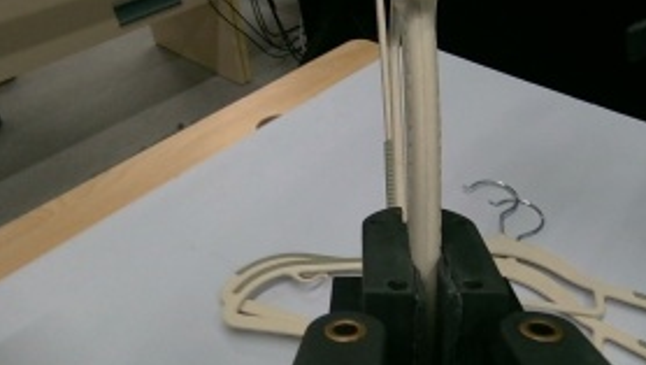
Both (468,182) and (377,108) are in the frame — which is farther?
(377,108)

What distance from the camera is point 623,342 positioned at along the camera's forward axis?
0.338 m

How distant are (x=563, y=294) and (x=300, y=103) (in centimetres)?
40.5

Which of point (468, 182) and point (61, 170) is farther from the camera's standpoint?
point (61, 170)

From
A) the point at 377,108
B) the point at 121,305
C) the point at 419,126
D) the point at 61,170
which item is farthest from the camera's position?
the point at 61,170

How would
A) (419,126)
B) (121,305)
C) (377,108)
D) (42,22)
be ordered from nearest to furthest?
(419,126)
(121,305)
(377,108)
(42,22)

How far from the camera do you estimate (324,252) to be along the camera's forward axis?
43.8cm

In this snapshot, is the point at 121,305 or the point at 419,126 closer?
the point at 419,126

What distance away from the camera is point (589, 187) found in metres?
0.474

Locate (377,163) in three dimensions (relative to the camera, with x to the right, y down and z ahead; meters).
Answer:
(0.058, -0.019, 0.526)

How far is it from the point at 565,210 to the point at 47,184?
1489 millimetres

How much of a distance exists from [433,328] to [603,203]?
0.444 m

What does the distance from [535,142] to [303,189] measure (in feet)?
0.838

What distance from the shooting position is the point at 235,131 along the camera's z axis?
2.044 feet

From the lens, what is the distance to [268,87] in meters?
0.699

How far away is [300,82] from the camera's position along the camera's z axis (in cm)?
70.3

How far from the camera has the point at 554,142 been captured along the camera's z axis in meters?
0.530

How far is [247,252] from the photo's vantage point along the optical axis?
44.5 cm

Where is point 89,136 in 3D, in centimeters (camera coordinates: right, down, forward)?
(-75.5, -14.8, 171.5)

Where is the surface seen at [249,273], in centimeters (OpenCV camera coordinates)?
(-6.0, 7.6, 42.2)

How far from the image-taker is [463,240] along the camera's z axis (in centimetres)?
9.0

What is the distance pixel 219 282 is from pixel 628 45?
361 millimetres

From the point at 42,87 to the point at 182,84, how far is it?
0.524 meters
